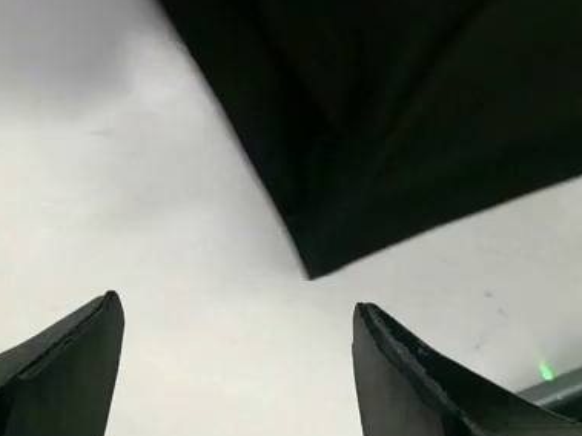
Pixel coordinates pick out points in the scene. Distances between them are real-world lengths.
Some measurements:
**Question:** What is the distance between pixel (89, 432) and pixel (473, 89), measured point to point?
**Answer:** Just about 16.0 cm.

**Question:** What is the depth value of pixel (321, 329)?
**Answer:** Roughly 27.2 cm.

**Question:** Say the depth of pixel (251, 46).
**Answer:** Estimated at 18.3 cm.

